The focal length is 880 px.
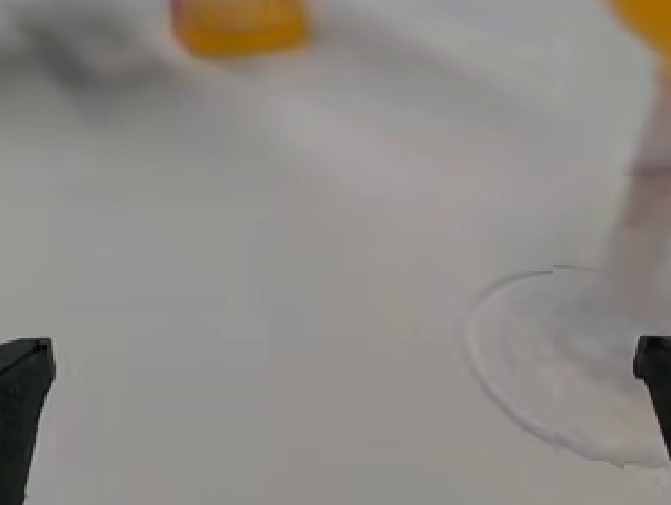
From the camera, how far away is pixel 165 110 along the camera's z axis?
31.9cm

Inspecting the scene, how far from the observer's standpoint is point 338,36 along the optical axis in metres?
0.381

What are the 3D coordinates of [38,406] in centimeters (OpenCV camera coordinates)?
(-3.4, 1.8, 9.8)

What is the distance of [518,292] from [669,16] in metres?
0.097

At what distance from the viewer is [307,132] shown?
1.036 ft

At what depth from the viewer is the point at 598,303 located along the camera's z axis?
250 mm

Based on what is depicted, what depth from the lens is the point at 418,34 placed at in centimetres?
38.7

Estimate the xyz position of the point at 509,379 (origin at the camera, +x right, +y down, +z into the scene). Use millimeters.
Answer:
(44, 32, 225)

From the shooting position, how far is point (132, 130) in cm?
30.7

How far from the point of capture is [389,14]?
40.1 cm

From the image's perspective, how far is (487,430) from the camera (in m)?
0.211

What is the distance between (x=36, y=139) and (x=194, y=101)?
62 mm

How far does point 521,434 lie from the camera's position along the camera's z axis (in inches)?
8.28

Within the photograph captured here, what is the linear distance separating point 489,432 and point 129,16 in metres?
0.259

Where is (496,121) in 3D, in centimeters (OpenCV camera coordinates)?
(5.8, -4.8, 33.0)
